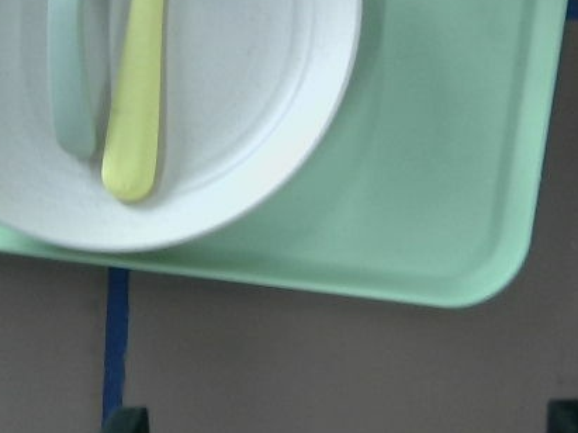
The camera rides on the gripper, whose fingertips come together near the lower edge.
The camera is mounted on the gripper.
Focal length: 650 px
left/right shift for the mint-green rectangular tray seen at (409, 208): right: 0.04 meters
Wrist-cam up/down from the gripper's centerline toward the mint-green rectangular tray seen at (409, 208): up
the mint-green rectangular tray seen at (409, 208) depth: 0.29 meters
